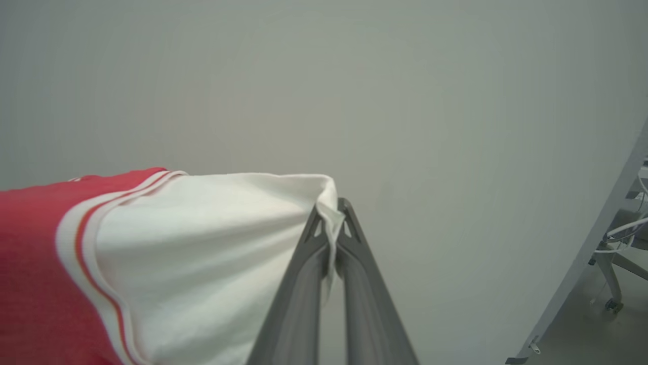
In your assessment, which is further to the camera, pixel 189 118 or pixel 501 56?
pixel 189 118

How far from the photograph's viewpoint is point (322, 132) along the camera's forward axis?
1.076 feet

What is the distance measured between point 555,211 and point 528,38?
0.239 meters

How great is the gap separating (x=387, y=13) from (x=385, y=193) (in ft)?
0.741

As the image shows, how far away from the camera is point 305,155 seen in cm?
33.6

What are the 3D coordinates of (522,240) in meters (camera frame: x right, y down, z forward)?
(0.296, 0.088, 0.363)

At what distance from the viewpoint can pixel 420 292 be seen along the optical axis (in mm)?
416

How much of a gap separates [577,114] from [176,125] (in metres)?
0.537

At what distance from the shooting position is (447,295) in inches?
16.28

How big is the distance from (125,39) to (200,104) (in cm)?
12.6

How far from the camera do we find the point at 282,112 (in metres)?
0.325

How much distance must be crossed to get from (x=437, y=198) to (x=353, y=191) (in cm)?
11.8

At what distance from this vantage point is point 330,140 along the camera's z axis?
1.089 feet

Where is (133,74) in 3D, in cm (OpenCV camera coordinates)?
(-25.5, -14.3, 32.6)

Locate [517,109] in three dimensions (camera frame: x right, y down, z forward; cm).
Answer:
(24.5, -9.1, 30.9)

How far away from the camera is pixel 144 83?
328 mm

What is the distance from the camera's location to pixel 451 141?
32.5 centimetres

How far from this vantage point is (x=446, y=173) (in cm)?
33.9

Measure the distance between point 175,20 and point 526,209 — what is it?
533 millimetres

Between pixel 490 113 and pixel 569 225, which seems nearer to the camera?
pixel 490 113

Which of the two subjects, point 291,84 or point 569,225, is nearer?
point 291,84
